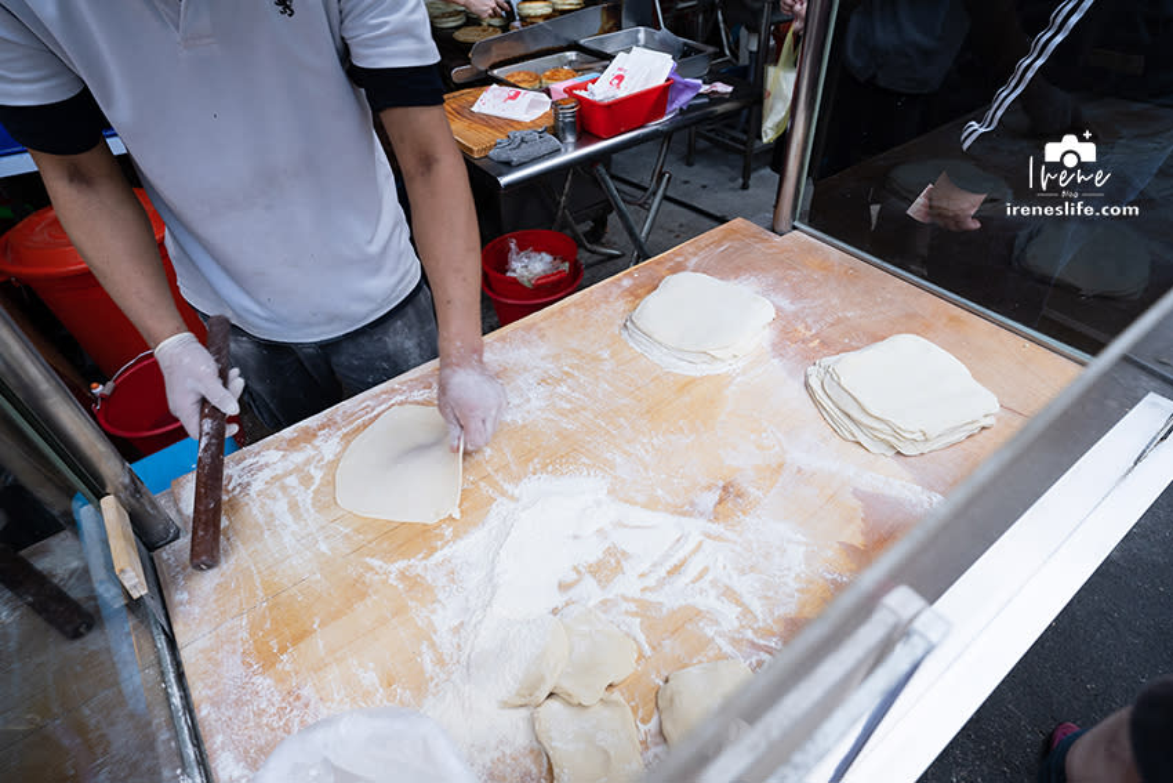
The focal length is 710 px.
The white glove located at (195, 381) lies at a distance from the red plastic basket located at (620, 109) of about 116.0 centimetres.
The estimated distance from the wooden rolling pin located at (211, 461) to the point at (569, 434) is 44.7 centimetres.
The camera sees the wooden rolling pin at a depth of 86.0 centimetres.
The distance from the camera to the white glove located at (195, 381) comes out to 91.9 centimetres.
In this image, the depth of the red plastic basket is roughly 167.3 centimetres.
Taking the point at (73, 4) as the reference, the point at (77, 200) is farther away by 13.9 centimetres.
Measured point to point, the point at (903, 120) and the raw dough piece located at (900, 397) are 89.0 centimetres apart.
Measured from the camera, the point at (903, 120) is 155.1 centimetres away.
